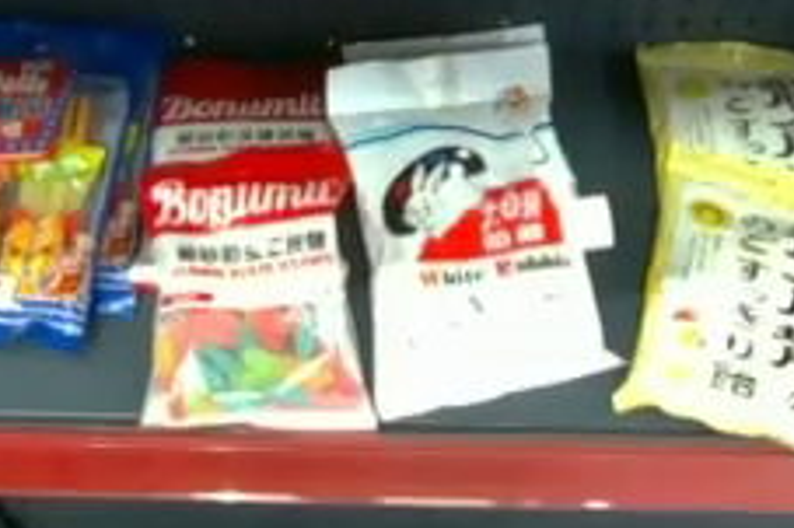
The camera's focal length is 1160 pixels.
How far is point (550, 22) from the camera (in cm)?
78.7
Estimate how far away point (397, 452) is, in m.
0.624
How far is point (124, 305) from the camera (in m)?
0.669
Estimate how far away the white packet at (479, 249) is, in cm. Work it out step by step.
Physical span ≈ 20.8 cm
Opposite edges: (448, 56), (503, 394)
Span in pixels = √((503 - 448)² + (394 - 56)²) = 342 px
Distance from the camera = focal length × physical span / span in pixels = 1160 × 20.8 / 342 = 70.5 cm
